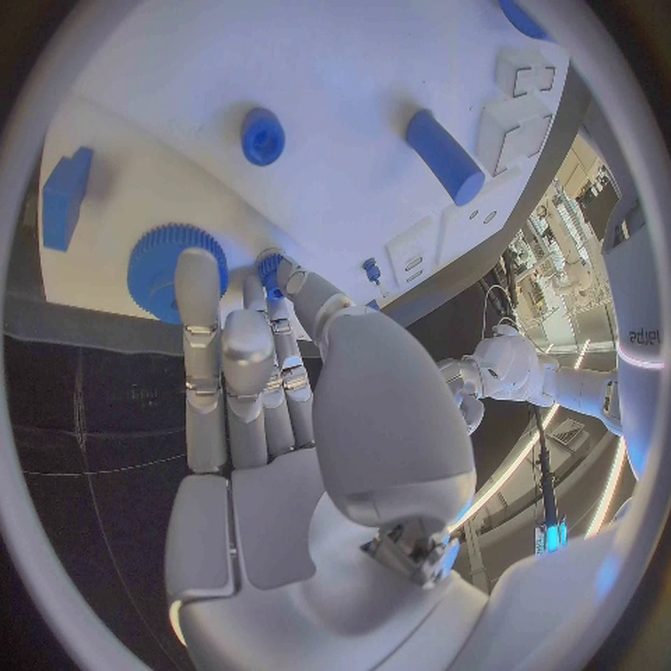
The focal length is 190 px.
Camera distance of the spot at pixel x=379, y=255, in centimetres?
Along the camera's viewing axis, the spot at pixel x=379, y=255 is 18.0 centimetres out.
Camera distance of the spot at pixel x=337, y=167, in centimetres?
Along the camera's viewing axis, the spot at pixel x=337, y=167 is 7.8 centimetres out.
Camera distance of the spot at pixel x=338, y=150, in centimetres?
Along the camera's viewing axis, the spot at pixel x=338, y=150 is 7.0 centimetres out.
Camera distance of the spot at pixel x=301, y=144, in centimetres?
Along the camera's viewing axis, the spot at pixel x=301, y=144 is 6.2 centimetres out.
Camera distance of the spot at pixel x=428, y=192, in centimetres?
Along the camera's viewing axis, the spot at pixel x=428, y=192 is 12.2 centimetres out.
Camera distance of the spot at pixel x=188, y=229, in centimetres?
Along the camera's viewing axis, the spot at pixel x=188, y=229 is 7.5 centimetres out.
